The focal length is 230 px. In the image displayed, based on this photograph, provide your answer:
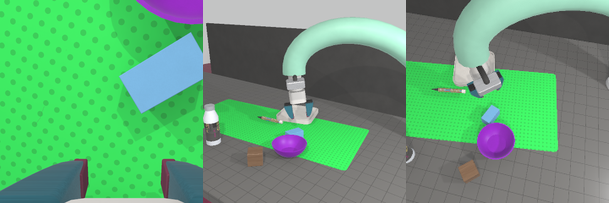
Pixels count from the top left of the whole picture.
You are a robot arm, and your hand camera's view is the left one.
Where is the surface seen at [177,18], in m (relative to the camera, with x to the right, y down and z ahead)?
(0.047, -0.051, 0.135)

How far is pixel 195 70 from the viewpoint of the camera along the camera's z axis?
14.0cm

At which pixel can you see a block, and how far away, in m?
(166, 73), 0.145 m

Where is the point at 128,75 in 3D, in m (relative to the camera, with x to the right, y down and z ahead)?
(0.019, -0.018, 0.151)

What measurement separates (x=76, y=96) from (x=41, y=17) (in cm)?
7.0

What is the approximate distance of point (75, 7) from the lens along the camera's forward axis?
0.186 metres

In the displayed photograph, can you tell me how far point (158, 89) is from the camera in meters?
0.148

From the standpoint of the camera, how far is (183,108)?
17.7 cm

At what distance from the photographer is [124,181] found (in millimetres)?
199

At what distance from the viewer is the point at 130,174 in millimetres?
197

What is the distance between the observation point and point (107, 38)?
0.601 ft

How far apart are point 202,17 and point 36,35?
0.437 feet

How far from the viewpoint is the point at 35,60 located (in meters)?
0.202
